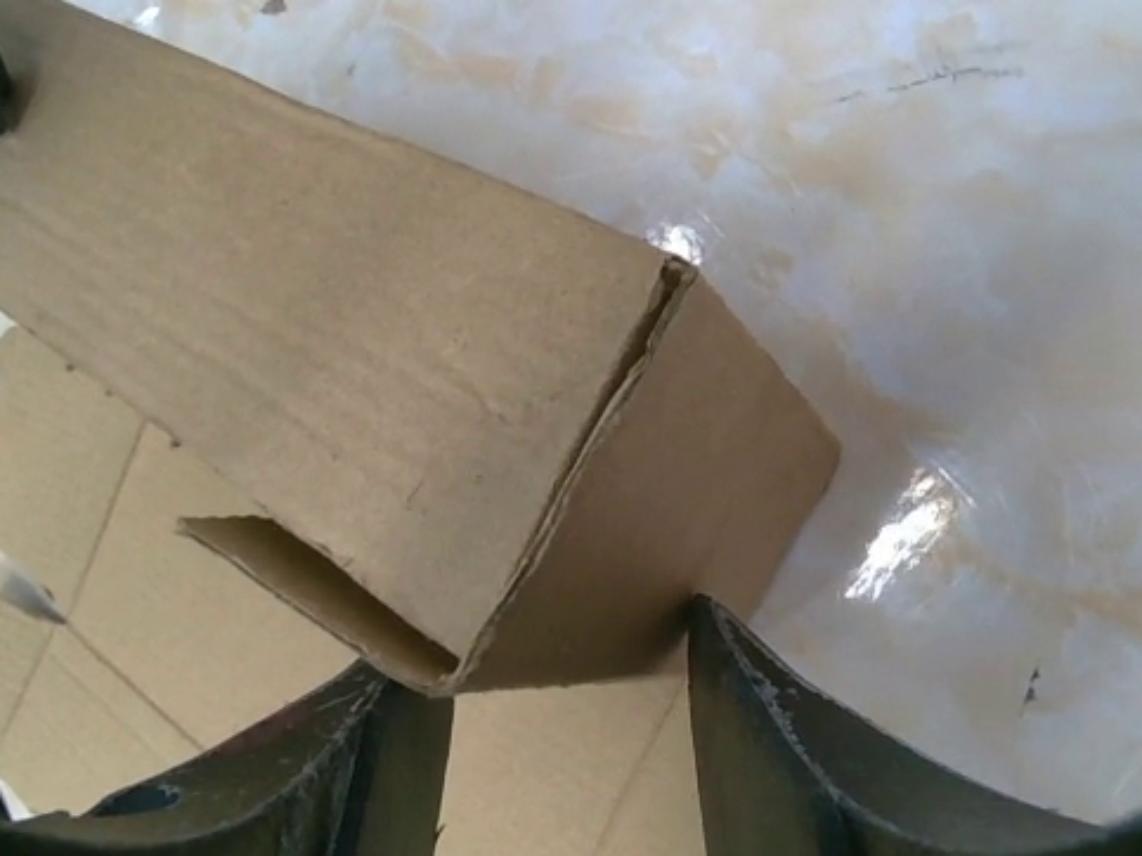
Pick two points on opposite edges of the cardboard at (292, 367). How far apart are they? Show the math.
Actual size ≈ 5.6 cm
Edge pixels: (218, 550), (386, 141)
Size in pixels = √((386 - 218)² + (550 - 141)²) = 442 px
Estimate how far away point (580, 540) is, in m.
0.105
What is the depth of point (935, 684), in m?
0.164
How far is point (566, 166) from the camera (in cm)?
20.5
